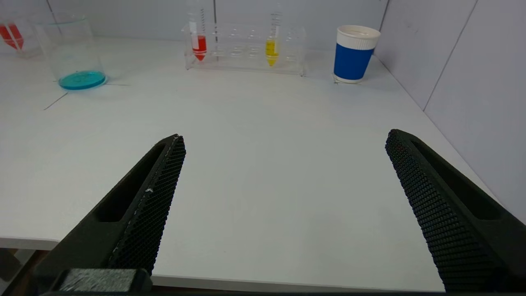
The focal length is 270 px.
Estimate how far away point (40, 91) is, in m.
0.43
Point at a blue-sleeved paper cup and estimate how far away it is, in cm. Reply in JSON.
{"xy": [356, 39], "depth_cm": 45.9}
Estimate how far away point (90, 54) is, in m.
0.43
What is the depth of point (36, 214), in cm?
24.6
